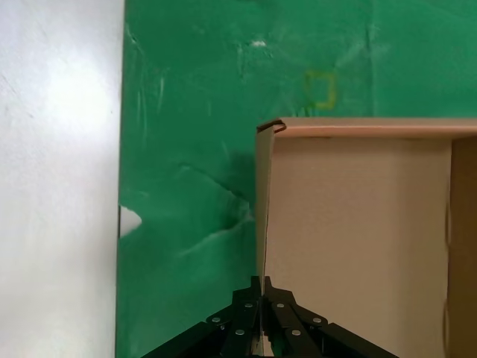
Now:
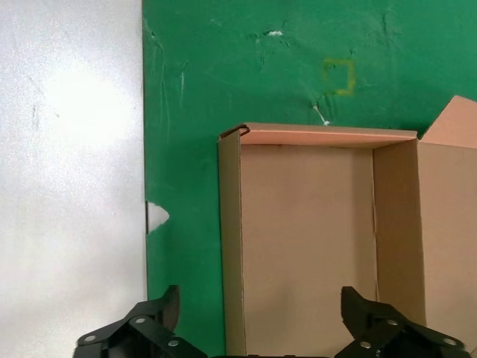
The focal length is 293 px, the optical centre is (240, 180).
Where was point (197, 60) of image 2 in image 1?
[178, 66]
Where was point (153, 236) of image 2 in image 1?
[124, 241]
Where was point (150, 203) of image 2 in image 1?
[123, 207]
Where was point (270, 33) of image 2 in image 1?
[253, 44]
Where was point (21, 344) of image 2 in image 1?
out of view
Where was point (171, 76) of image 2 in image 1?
[150, 82]
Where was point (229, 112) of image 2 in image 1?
[207, 120]
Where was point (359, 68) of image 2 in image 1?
[340, 83]
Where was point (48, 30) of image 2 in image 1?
[25, 30]
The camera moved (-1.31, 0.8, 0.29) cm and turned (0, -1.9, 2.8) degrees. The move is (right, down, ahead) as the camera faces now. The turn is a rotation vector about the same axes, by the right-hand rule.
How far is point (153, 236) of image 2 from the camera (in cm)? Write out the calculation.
Same point in image 1: (124, 241)
Lens distortion: small
Corrected for the turn = (124, 241) rotated by (0, 1.9, -2.8) degrees = (138, 246)
Parallax in x = 138 - 153 = -15 px
Pixels from centre = 138 - 240 = -102 px
Depth = (focal length * move right - pixels from centre * move ahead) / parallax = (293 * (-1.31) - (-102) * 0.29) / (-15) = (-383.83 - (-29.58)) / (-15) = -354.25 / (-15) = 23.6 cm
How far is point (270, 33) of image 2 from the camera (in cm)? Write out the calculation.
Same point in image 1: (253, 44)
Lens distortion: small
Corrected for the turn = (253, 44) rotated by (0, 1.9, -2.8) degrees = (256, 43)
Parallax in x = 256 - 270 = -14 px
Pixels from centre = 256 - 240 = 16 px
Depth = (focal length * move right - pixels from centre * move ahead) / parallax = (293 * (-1.31) - 16 * 0.29) / (-14) = (-383.83 - 4.64) / (-14) = -388.47 / (-14) = 27.7 cm
